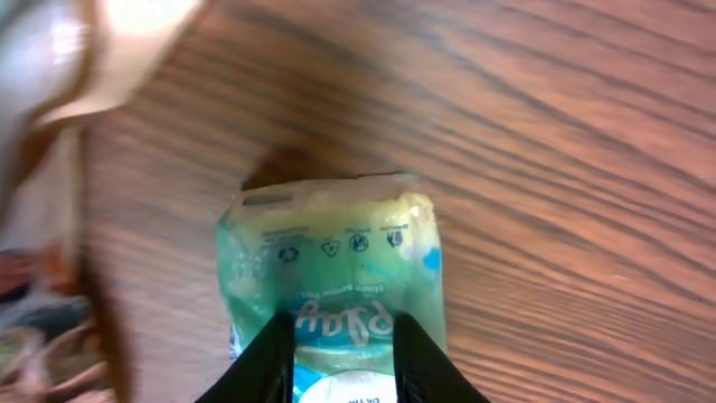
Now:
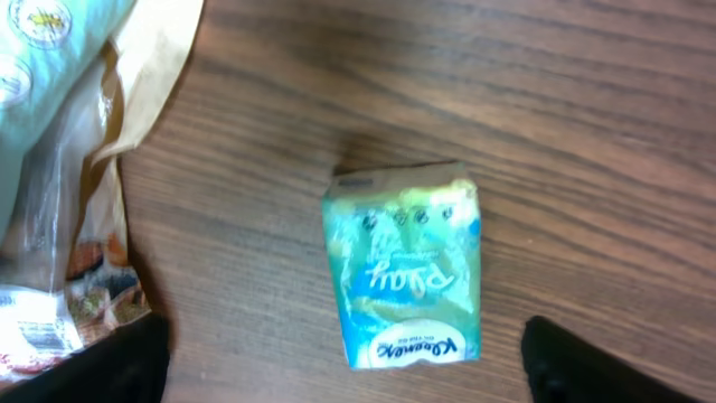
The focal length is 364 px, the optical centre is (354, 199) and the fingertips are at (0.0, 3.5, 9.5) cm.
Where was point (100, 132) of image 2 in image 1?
[53, 81]
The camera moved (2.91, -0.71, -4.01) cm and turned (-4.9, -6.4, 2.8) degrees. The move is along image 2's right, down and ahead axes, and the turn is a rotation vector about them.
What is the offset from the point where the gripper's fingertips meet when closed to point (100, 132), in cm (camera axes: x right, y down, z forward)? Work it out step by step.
In image 1: (53, 81)
Lens distortion: small
Without the rotation = (53, 81) rotated by (4.9, 6.4, -2.8) degrees = (103, 70)
Parallax in y = 70 - 132 = -62 px
Pixels from centre = 70 - 199 = -129 px
Depth = (focal length * move down - pixels from centre * move ahead) / parallax = (364 * (-0.71) - (-129) * (-4.01)) / (-62) = (-258.44 - 517.29) / (-62) = -775.73 / (-62) = 12.5 cm
Right of the camera ~ -8.9 cm
Down from the camera ~ -2.3 cm
Offset = (right, down, depth) - fingertips = (-8.9, -2.3, 12.5) - (0.0, 3.5, 9.5) = (-8.9, -5.8, 3.0) cm
Between the fingers? no
